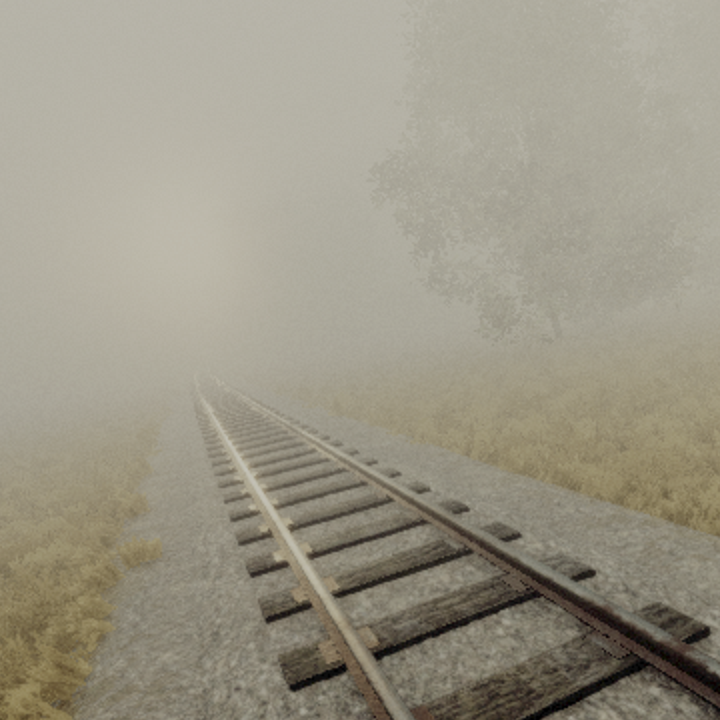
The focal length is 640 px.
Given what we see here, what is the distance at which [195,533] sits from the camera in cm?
926

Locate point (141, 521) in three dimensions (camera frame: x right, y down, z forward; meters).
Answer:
(-3.53, 2.71, 11.01)

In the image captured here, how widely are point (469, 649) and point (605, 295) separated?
101 feet

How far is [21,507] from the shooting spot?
624 inches

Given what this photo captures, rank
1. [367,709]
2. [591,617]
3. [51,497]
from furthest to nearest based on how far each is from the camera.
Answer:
[51,497] > [591,617] > [367,709]

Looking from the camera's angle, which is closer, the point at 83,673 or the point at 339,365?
the point at 83,673

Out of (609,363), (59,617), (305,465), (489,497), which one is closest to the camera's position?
(59,617)

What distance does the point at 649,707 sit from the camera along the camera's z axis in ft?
10.4

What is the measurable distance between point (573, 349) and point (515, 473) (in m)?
18.1

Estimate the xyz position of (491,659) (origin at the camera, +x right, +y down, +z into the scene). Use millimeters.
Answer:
(874, 1995, 4017)

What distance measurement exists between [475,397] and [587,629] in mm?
13839

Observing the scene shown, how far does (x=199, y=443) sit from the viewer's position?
17.9 meters

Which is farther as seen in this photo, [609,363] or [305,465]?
[609,363]

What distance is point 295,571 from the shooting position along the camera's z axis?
20.7 feet

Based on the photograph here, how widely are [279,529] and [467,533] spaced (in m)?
2.36

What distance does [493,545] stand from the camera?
5.41 meters

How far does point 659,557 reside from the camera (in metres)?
5.22

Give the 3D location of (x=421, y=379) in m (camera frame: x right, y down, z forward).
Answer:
(2.59, 0.85, 25.90)

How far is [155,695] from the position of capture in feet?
16.2

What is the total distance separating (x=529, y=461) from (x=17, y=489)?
546 inches
